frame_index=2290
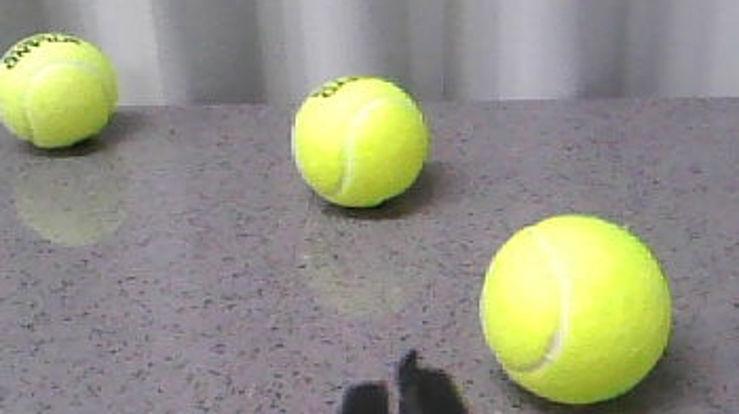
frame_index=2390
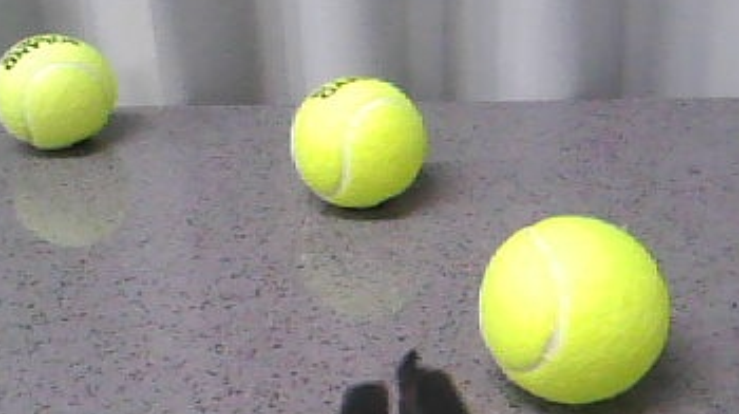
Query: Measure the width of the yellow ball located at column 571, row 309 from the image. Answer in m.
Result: 0.067 m
